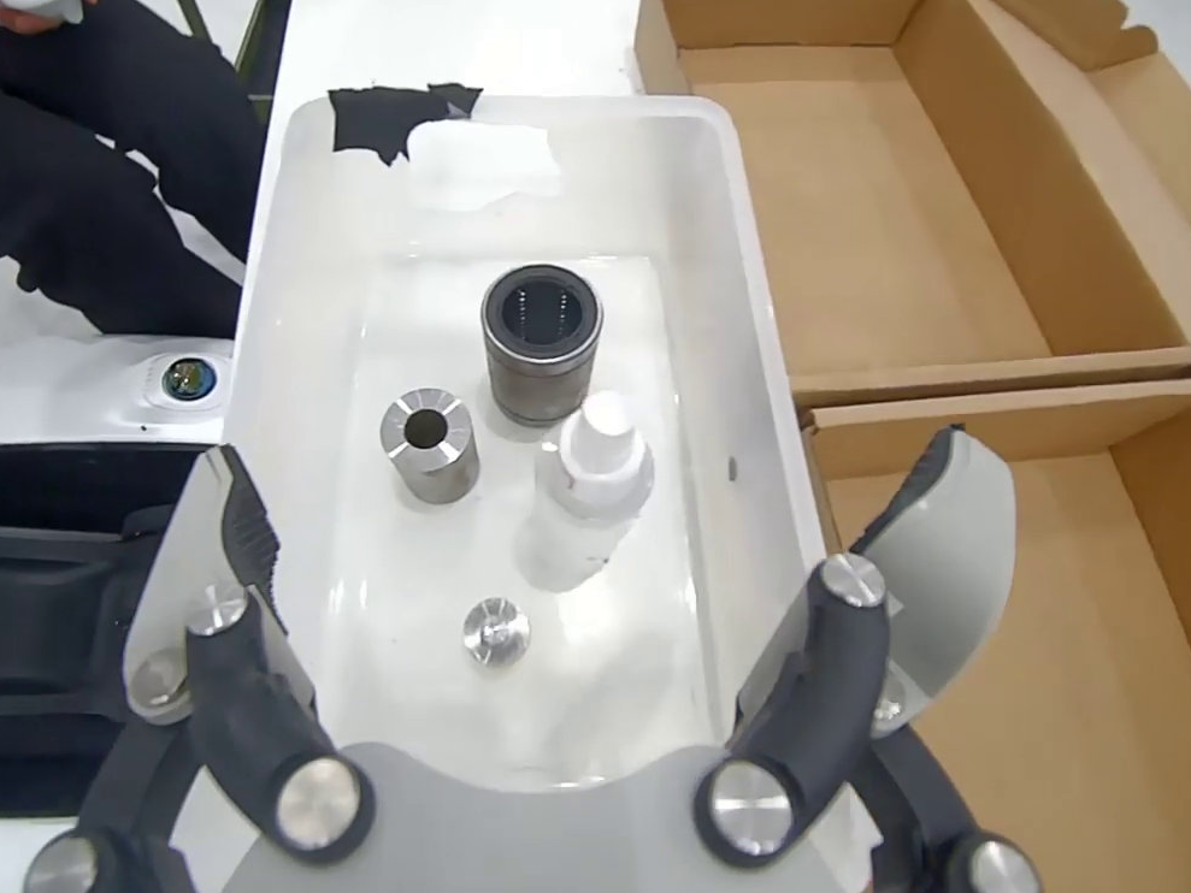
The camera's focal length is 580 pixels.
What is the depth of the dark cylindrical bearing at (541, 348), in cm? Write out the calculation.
Physical size ≈ 7.4 cm
Endpoints: (541, 265), (541, 424)
Size in the image = 424 − 265 = 159 px
Distance from the camera = focal length × physical size / size in the image = 580 × 7.4 / 159 = 27.0 cm
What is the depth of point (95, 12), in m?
0.51
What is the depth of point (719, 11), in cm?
39.0
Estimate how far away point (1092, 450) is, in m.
0.29
